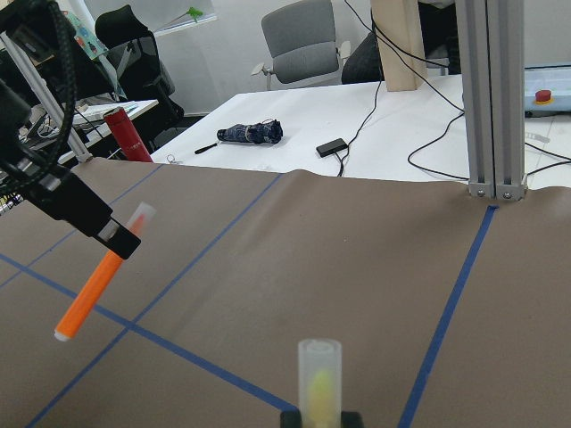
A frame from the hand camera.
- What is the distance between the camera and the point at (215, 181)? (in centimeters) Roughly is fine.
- 90 centimetres.
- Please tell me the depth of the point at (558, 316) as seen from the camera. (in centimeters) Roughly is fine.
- 40 centimetres.
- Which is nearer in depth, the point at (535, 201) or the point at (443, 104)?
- The point at (535, 201).
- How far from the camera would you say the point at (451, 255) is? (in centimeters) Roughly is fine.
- 51 centimetres.
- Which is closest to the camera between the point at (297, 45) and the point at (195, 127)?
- The point at (195, 127).
